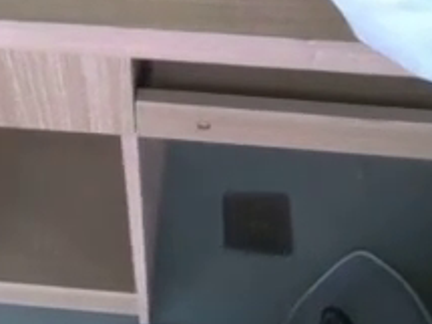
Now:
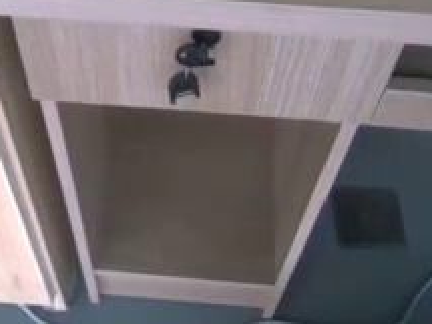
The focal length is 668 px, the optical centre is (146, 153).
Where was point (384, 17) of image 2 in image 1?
[82, 30]
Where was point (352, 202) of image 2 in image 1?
[243, 207]
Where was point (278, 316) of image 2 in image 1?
out of view
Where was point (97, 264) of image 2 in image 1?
out of view
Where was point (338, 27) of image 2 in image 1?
[42, 41]
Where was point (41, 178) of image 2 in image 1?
out of view
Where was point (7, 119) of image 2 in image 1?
out of view
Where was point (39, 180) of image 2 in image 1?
out of view
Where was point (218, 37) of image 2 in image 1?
out of view
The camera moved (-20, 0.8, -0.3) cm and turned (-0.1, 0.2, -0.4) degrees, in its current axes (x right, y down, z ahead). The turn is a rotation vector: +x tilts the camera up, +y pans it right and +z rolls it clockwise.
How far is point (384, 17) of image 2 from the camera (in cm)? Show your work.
Same point in image 1: (82, 30)
Lens distortion: small
Without the rotation = (82, 30) rotated by (0.1, -0.2, 0.4) degrees = (80, 28)
Parallax in x = 80 - 384 = -304 px
Pixels from centre = 80 - 146 = -66 px
Depth = (focal length * move right - pixels from centre * move ahead) / parallax = (668 * (-20) - (-66) * (-0.3)) / (-304) = (-13360 - 19.8) / (-304) = -13379.8 / (-304) = 44.0 cm
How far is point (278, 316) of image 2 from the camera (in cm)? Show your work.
Same point in image 1: out of view, so can't triangulate
Estimated depth ≈ 105.4 cm
